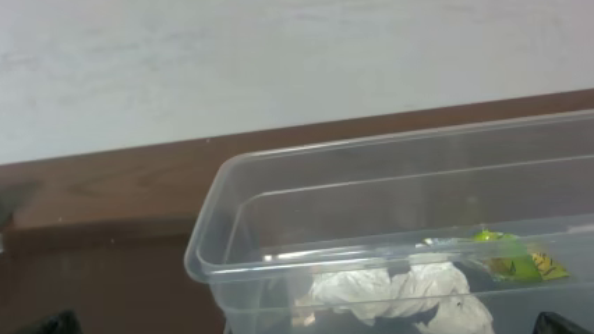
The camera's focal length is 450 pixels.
proximity winner the point at (x=437, y=195) vs the point at (x=62, y=178) - the point at (x=437, y=195)
farther from lens, the point at (x=205, y=43) or the point at (x=469, y=227) - the point at (x=205, y=43)
depth gap the point at (x=16, y=203) vs the point at (x=356, y=157) - 0.222 m
camera-to-point at (x=310, y=113) distance - 0.618 m
